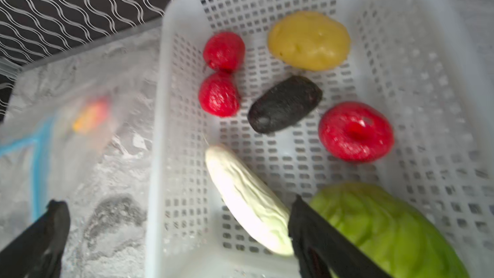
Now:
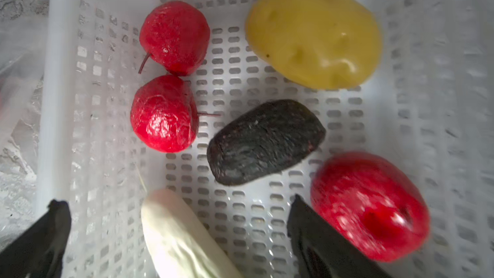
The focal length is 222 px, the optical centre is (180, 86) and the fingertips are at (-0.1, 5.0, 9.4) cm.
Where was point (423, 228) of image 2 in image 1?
[387, 133]
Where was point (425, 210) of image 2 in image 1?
[387, 123]
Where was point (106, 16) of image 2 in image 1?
[185, 41]
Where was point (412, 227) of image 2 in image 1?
[379, 132]
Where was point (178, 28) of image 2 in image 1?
[226, 44]
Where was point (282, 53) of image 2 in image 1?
[288, 50]
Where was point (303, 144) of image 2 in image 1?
[305, 96]
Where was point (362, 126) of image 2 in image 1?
[355, 95]
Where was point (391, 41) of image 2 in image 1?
[362, 39]
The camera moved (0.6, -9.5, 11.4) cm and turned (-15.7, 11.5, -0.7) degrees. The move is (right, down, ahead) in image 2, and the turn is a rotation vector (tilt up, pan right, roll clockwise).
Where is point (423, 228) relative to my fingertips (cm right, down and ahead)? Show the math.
Match in image 1: (387, 133)
Lens distortion: small
With the camera's turn undone = (387, 133) rotated by (15.7, -11.5, 0.7) degrees = (313, 71)
Disparity in y = 71 - 228 = -157 px
Pixels from centre = 71 - 86 = -15 px
Depth = (focal length * move down - pixels from centre * move ahead) / disparity = (222 * (-9.5) - (-15) * 11.4) / (-157) = (-2109 - (-171)) / (-157) = -1938 / (-157) = 12.3 cm
Right of the camera ≈ 13.5 cm
Down from the camera ≈ 7.3 cm
Offset = (right, down, depth) - fingertips = (13.5, 7.3, 12.3) - (-0.1, 5.0, 9.4) = (13.6, 2.3, 2.9) cm
Is that point where the fingertips would close? no
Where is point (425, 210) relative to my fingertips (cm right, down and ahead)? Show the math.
Match in image 1: (387, 123)
Lens distortion: small
With the camera's turn undone = (387, 123) rotated by (15.7, -11.5, 0.7) degrees = (315, 63)
Disparity in y = 63 - 210 = -147 px
Pixels from centre = 63 - 86 = -23 px
Depth = (focal length * move down - pixels from centre * move ahead) / disparity = (222 * (-9.5) - (-23) * 11.4) / (-147) = (-2109 - (-262.2)) / (-147) = -1846.8 / (-147) = 12.6 cm
Right of the camera ≈ 14.0 cm
Down from the camera ≈ 6.6 cm
Offset = (right, down, depth) - fingertips = (14.0, 6.6, 12.6) - (-0.1, 5.0, 9.4) = (14.1, 1.6, 3.2) cm
Is that point where the fingertips would close? no
